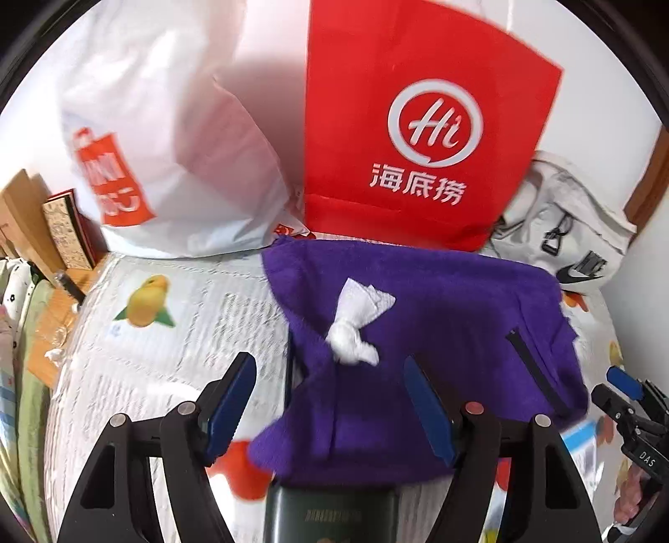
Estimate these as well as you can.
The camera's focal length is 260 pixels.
Where along the depth axis is the tablecloth located at x=158, y=354, counting from the camera? A rough figure will do. -> 20cm
Work out how much farther the red paper bag located at x=423, y=138 lies from the camera than the white plastic bag located at x=167, y=158 does. A rough figure will do. -> 5cm
please estimate depth for the crumpled white tissue located at x=357, y=318
A rough figure will do. -> 22cm
Is the point at x=278, y=353 less than 30cm from the camera? Answer yes or no. -> yes
The point at x=311, y=209 and the purple towel located at x=439, y=326: which one is nearer to the camera? -> the purple towel located at x=439, y=326
So is the point at x=183, y=238 further from the camera than 9.8cm, would you say? Answer yes or no. -> yes
Estimate the distance between the camera and the point at x=509, y=429. A rough figure will do. -> 6cm
Distance from camera: which is greater, the point at x=251, y=454 or the point at x=377, y=168? -> the point at x=377, y=168
